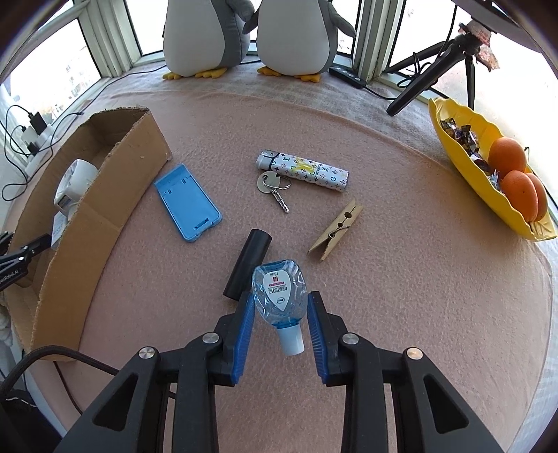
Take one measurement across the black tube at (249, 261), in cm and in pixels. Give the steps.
True size ≈ 5.1 cm
Edges: (232, 299), (263, 230)
Size in the image = sqrt((263 - 232)^2 + (299 - 230)^2) = 76 px
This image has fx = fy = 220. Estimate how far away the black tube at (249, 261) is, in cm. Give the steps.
Distance from the camera = focal length * true size / size in the image = 220 * 5.1 / 76 = 14.8 cm
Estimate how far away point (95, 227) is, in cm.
12.9
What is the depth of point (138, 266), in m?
0.155
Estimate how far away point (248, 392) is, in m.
0.121
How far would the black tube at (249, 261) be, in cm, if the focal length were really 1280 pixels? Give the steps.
Distance from the camera = focal length * true size / size in the image = 1280 * 5.1 / 76 = 85.9 cm
